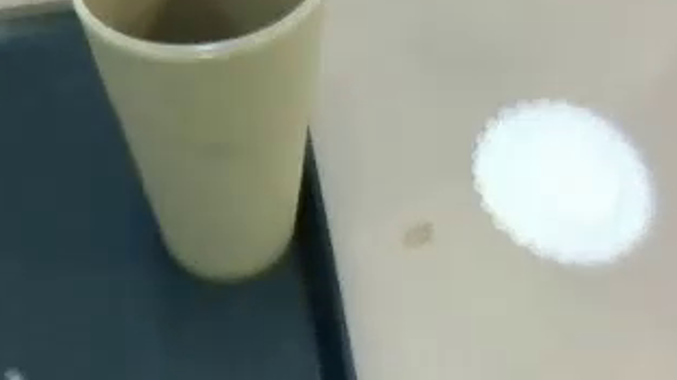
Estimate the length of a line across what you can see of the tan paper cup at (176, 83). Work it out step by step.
True span ≈ 7.3 cm
Edges: (101, 79), (313, 91)
Span in the image = √((313 - 101)² + (91 - 79)²) = 212 px
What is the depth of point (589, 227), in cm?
36.9
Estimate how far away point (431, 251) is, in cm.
36.8
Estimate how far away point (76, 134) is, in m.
0.417
